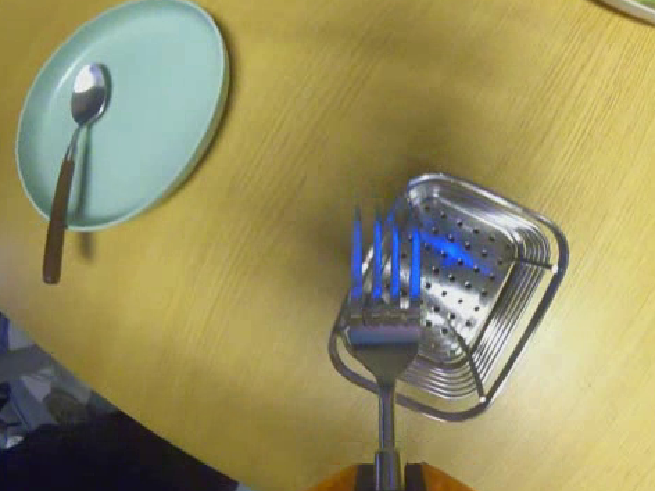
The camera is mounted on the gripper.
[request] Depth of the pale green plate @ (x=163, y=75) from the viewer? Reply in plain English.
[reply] In this image, the depth of the pale green plate @ (x=163, y=75) is roughly 12.2 inches.
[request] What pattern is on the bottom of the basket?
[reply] rows of small round holes
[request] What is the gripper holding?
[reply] a fork
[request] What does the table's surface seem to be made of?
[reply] wood or wood-effect laminate
